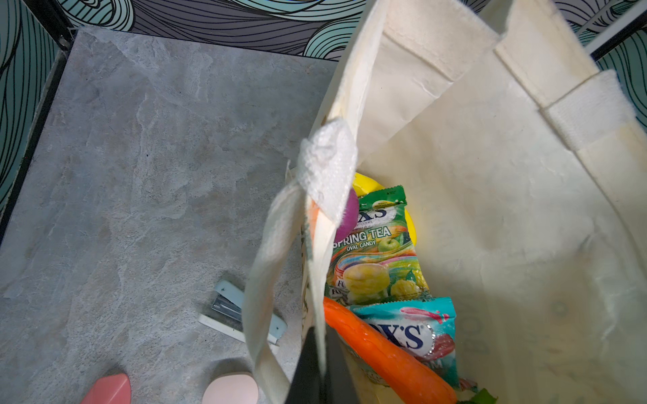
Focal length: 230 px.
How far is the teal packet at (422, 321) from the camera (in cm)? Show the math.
Actual size ~ 5.4 cm
Opposite edges: (403, 348), (441, 297)
Size in pixels = sqrt((441 - 403)**2 + (348 - 297)**2) = 64 px
Depth = focal length * actual size / size in pixels = 230 * 5.4 / 64 = 19.4 cm
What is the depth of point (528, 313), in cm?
21.7
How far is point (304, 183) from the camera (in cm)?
8.1
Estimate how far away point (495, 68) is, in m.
0.15
